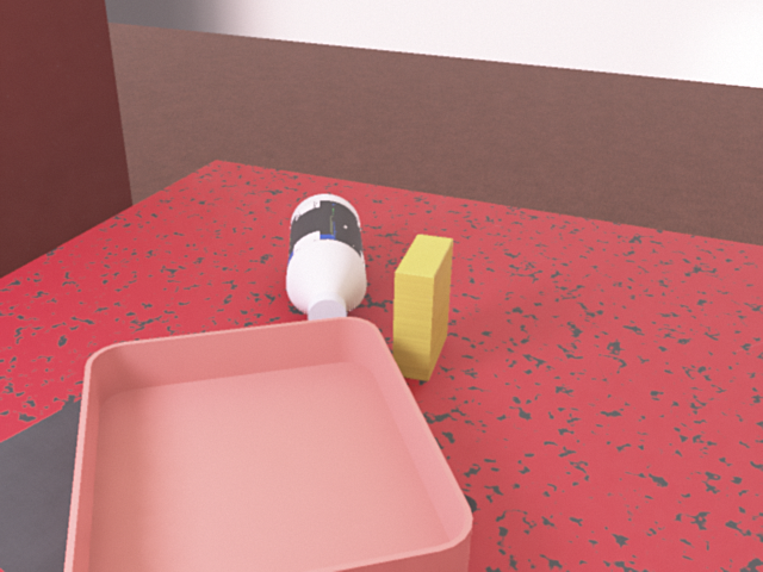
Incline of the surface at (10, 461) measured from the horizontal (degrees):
0 deg
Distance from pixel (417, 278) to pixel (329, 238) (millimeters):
130 mm
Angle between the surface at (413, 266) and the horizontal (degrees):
0 deg
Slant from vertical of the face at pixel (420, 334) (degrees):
0 deg
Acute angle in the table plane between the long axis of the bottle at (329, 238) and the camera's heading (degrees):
5 deg
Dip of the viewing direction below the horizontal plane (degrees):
28 deg
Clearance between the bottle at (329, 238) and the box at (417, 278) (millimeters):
43 mm
